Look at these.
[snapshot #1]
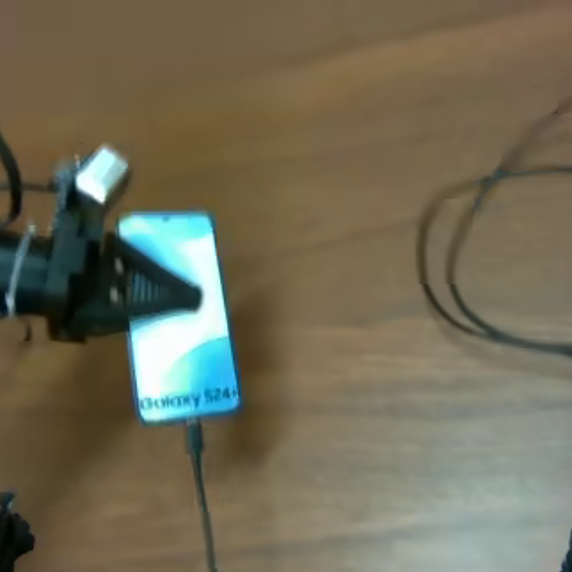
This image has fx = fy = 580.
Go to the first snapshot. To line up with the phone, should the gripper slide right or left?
left

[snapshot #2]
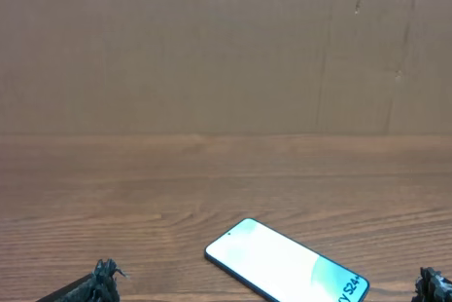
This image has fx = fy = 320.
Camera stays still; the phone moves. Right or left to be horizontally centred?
left

